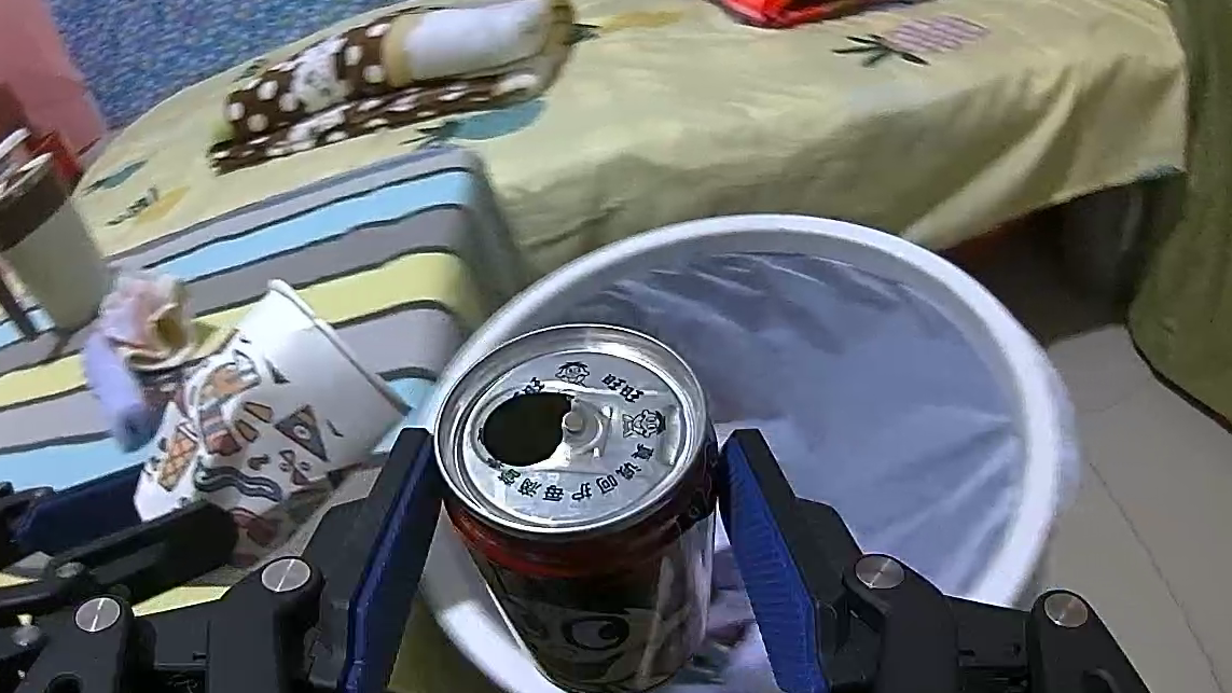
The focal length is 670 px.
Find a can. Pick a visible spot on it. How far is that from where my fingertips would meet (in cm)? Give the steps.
Where the fingertips would meet: pixel (575, 466), depth ~ 12.9 cm
Can: pixel (591, 506), depth ~ 10.3 cm
Forward = object depth - fingertip depth = 10.3 - 12.9 = -2.6 cm
Right of the fingertips ~ 0.2 cm
Down from the fingertips ~ 0.0 cm
Distance = sqrt(forward**2 + right**2 + down**2) = sqrt((-2.6)**2 + 0.2**2 + 0.0**2) = 2.6 cm
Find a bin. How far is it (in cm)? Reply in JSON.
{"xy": [1000, 322], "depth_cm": 22.0}
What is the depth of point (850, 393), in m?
0.307
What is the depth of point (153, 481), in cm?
15.4
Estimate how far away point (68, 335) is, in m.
0.447
